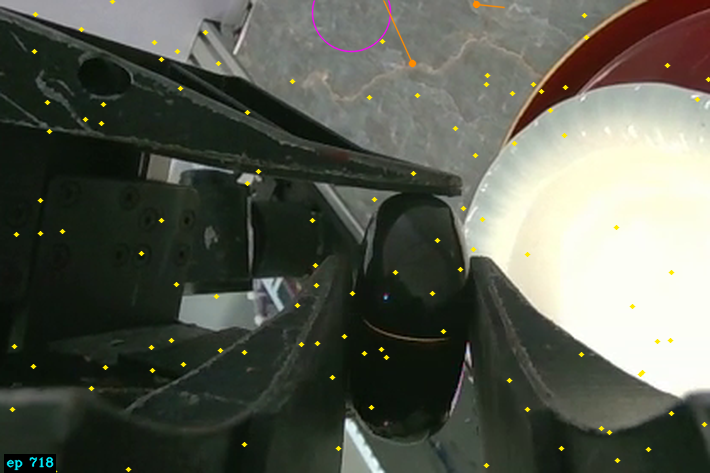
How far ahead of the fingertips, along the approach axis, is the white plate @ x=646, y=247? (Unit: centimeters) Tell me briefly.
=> 11.6cm forward.
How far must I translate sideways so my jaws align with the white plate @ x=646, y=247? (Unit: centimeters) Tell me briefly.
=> Just about 12.1cm to the right.
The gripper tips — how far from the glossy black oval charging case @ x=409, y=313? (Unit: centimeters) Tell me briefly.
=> 2.6cm, roughly.
